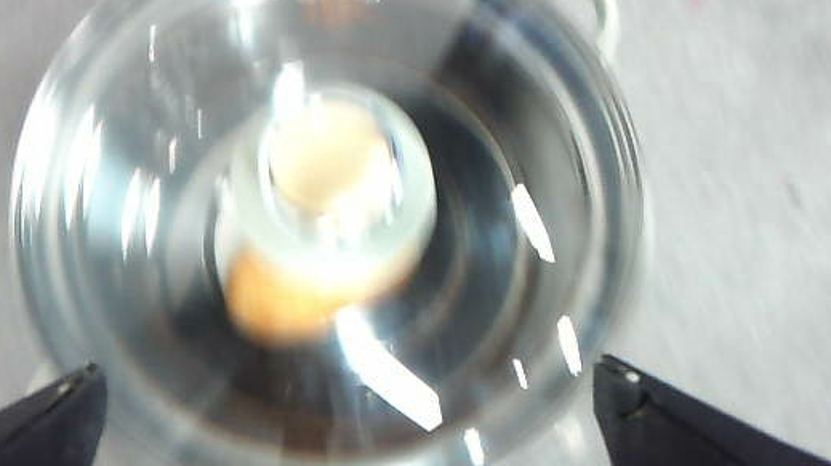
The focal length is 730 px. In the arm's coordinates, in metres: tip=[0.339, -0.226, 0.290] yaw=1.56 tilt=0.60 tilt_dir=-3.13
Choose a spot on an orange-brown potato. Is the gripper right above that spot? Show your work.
Orange-brown potato: pixel (277, 306)
Spot straight below the gripper: (363, 405)
Offset right in the image ≈ -0.034 m
Offset up in the image ≈ 0.039 m
Image right, in the arm's axes = (cos(yaw), sin(yaw)) = (cos(1.56), sin(1.56)) = (0.011, 1.000)
Image up, in the arm's axes = (-sin(yaw), cos(yaw)) = (-1.000, 0.011)
Move = offset right × image right + offset up × image up = -0.034 × (0.011, 1.000) + 0.039 × (-1.000, 0.011) = (-0.039, -0.034) m
New position = tip + move = (0.339, -0.226) + (-0.039, -0.034) = (0.300, -0.260) m
Distance to move = √((-0.039)² + (-0.034)²) = 0.052 m
Lined up (within 0.02 m)? 0.052 ≥ 0.02, so no
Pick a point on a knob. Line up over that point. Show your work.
Knob: pixel (325, 196)
Spot straight below the gripper: (363, 405)
Offset right in the image ≈ -0.009 m
Offset up in the image ≈ 0.062 m
Image right, in the arm's axes = (cos(yaw), sin(yaw)) = (cos(1.56), sin(1.56)) = (0.011, 1.000)
Image up, in the arm's axes = (-sin(yaw), cos(yaw)) = (-1.000, 0.011)
Move = offset right × image right + offset up × image up = -0.009 × (0.011, 1.000) + 0.062 × (-1.000, 0.011) = (-0.062, -0.008) m
New position = tip + move = (0.339, -0.226) + (-0.062, -0.008) = (0.277, -0.234) m
Distance to move = √((-0.062)² + (-0.008)²) = 0.063 m
Already lined up (within 0.02 m)? 0.063 ≥ 0.02, so no
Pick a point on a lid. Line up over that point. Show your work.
Lid: pixel (116, 173)
Spot straight below the gripper: (363, 405)
Offset right in the image ≈ -0.104 m
Offset up in the image ≈ 0.097 m
Image right, in the arm's axes = (cos(yaw), sin(yaw)) = (cos(1.56), sin(1.56)) = (0.011, 1.000)
Image up, in the arm's axes = (-sin(yaw), cos(yaw)) = (-1.000, 0.011)
Move = offset right × image right + offset up × image up = -0.104 × (0.011, 1.000) + 0.097 × (-1.000, 0.011) = (-0.098, -0.103) m
New position = tip + move = (0.339, -0.226) + (-0.098, -0.103) = (0.241, -0.329) m
Distance to move = √((-0.098)² + (-0.103)²) = 0.142 m
Already lined up (within 0.02 m)? 0.142 ≥ 0.02, so no
